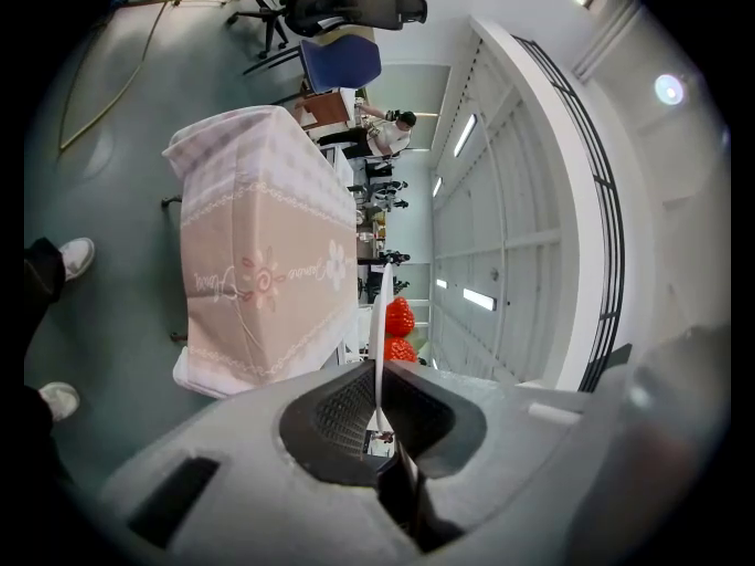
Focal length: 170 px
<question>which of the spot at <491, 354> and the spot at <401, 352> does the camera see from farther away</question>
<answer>The spot at <491, 354></answer>
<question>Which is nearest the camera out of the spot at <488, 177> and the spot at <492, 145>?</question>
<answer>The spot at <492, 145></answer>
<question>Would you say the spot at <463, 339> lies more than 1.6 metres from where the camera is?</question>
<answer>Yes</answer>
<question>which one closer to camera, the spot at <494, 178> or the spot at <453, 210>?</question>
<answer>The spot at <494, 178></answer>
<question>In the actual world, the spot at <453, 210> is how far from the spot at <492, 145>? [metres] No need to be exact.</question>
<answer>Approx. 2.3 metres</answer>
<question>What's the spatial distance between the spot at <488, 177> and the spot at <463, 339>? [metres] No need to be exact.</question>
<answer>Approx. 3.6 metres</answer>
